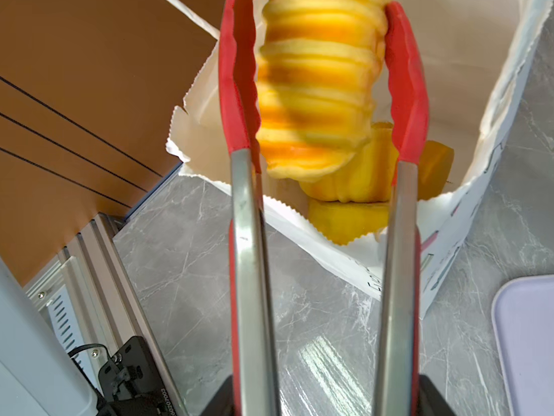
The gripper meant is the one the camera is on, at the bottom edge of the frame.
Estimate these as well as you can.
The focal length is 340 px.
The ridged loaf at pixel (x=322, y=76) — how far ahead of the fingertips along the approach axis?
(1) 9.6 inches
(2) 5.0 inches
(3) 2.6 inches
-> (3) 2.6 inches
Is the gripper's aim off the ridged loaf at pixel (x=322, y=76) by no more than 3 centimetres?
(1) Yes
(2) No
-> (2) No
